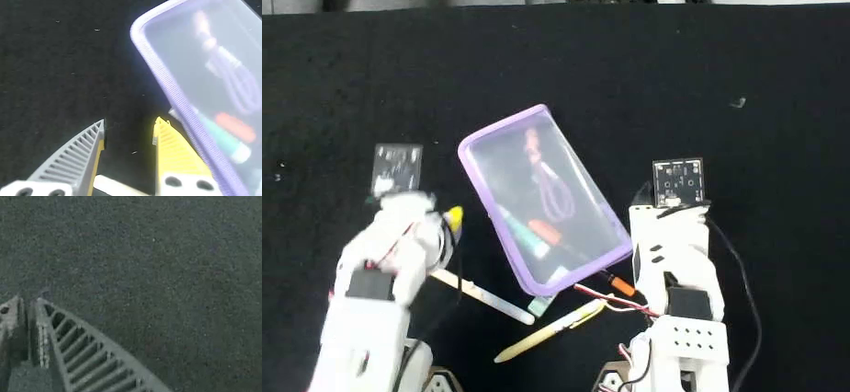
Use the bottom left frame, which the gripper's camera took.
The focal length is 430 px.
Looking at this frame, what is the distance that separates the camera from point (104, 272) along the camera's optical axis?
0.225m

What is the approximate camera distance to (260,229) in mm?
265

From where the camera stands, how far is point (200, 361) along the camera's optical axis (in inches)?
8.62

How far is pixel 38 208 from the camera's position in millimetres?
230

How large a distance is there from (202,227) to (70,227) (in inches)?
3.04

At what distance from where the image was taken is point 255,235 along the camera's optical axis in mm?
262

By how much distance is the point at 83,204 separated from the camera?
240 mm

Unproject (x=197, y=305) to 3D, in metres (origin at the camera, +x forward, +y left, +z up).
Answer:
(0.232, -0.034, -0.005)

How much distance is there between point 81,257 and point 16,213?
4.3 cm

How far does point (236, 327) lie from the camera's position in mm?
233

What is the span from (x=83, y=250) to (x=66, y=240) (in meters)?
0.011

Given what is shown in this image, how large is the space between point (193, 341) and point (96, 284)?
0.055 metres

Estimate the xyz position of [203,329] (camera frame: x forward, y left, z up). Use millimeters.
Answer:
(227, -35, -17)

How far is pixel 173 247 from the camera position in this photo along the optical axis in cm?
24.3

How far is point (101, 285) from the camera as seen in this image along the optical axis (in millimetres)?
220

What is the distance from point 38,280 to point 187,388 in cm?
8.6

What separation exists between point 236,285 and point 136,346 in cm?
6.9

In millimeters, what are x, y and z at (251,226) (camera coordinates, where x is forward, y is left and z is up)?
(264, -70, 40)
